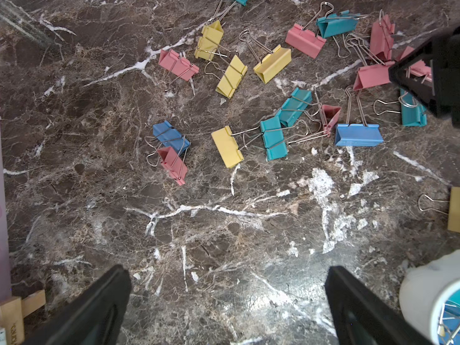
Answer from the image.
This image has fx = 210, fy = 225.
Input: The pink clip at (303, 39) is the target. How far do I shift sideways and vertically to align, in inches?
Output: The offset is 4.2 in to the right and 3.7 in up.
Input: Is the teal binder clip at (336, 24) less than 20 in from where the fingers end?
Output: Yes.
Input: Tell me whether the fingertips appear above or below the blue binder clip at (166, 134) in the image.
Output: In the image, the fingertips are below the blue binder clip at (166, 134).
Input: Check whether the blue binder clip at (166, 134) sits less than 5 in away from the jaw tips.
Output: No.
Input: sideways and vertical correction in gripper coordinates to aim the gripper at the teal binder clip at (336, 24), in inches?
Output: The alignment correction needed for the teal binder clip at (336, 24) in the tool frame is 5.9 in to the right and 4.4 in up.
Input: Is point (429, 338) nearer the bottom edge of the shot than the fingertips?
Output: Yes.
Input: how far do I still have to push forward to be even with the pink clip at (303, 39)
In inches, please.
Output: 10.5 in from the fingertips.
